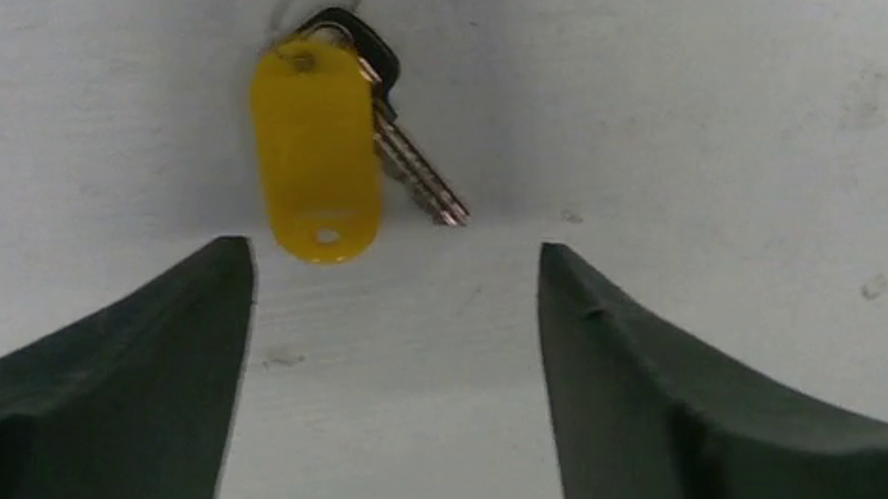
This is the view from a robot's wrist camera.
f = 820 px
The width across the yellow-tagged key at pixel <311, 87> works out to 2.2 cm.
The yellow-tagged key at pixel <311, 87> lies at roughly 14.5 cm from the camera.
